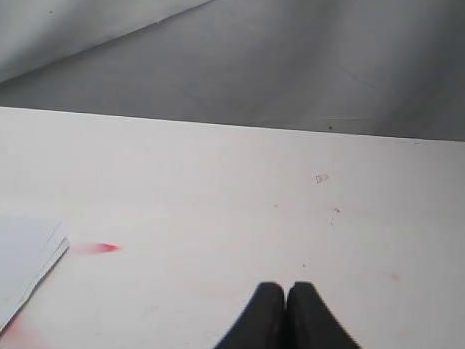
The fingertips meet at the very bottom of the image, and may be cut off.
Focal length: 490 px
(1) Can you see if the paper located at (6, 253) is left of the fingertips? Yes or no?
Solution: Yes
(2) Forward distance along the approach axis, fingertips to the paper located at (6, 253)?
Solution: 0.275 meters
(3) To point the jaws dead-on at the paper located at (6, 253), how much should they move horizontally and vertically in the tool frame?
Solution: Left by 0.224 meters; down by 0.108 meters
